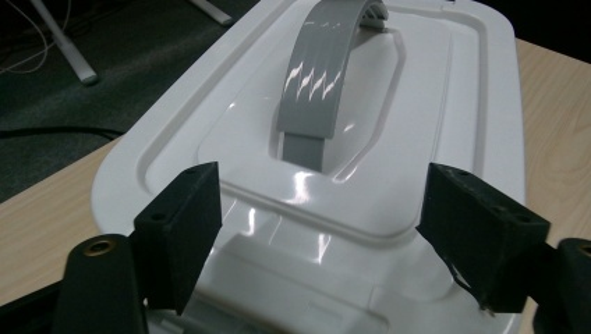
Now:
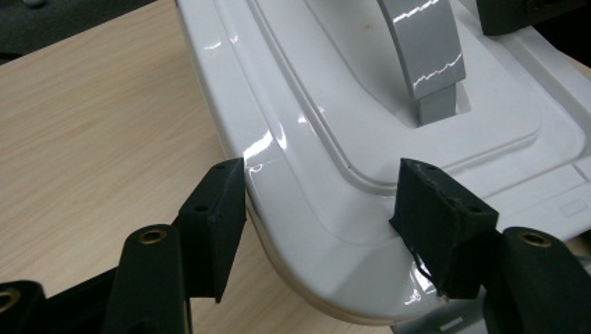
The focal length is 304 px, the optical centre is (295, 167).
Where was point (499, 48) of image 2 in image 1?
out of view
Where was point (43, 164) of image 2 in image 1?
hidden
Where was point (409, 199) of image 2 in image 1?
on the gripper
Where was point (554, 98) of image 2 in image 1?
out of view
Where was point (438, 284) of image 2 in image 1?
on the gripper
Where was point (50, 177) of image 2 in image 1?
hidden
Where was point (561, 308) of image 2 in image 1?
on the gripper
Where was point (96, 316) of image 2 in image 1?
on the gripper
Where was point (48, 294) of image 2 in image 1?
out of view
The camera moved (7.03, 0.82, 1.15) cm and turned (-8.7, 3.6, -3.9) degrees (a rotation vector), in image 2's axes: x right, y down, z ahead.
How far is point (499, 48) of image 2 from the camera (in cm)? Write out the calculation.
Match in image 1: out of view, so can't triangulate
Depth ≈ 18.7 cm
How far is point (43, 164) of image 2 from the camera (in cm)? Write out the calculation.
Match in image 1: hidden, so can't triangulate
Depth ≈ 24.1 cm
